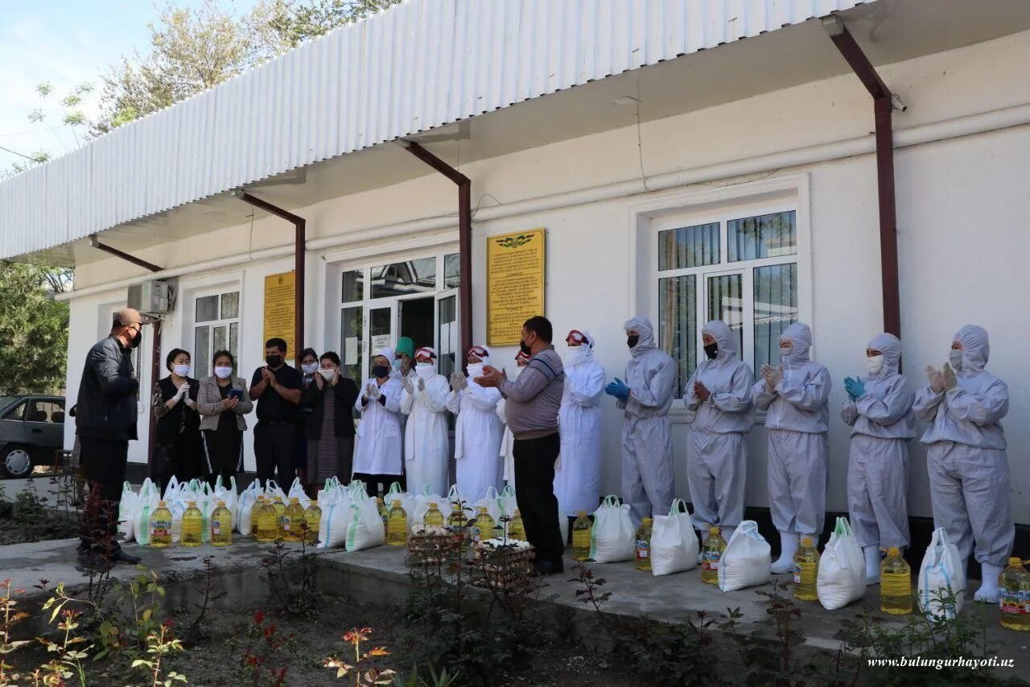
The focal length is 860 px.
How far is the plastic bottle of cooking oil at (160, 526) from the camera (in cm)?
642.6
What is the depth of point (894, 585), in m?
4.262
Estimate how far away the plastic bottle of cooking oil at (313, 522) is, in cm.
641.4
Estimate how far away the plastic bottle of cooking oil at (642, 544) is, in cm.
544.9
